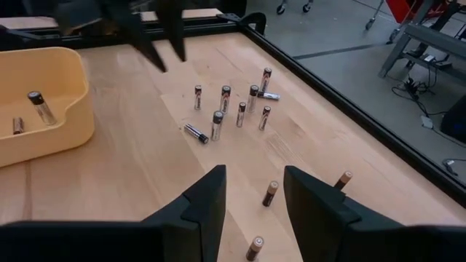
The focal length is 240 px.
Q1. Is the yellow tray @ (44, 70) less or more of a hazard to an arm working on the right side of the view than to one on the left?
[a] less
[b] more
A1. a

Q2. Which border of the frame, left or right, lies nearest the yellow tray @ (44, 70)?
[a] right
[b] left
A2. b

